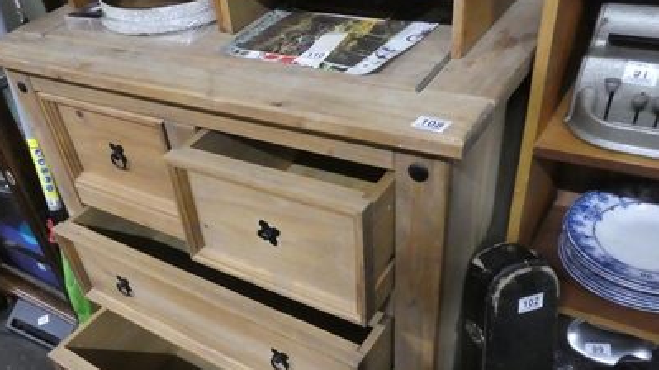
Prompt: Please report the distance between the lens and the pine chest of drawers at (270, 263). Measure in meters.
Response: 1.374 m

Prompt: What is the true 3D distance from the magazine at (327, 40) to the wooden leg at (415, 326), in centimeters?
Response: 45.7 cm

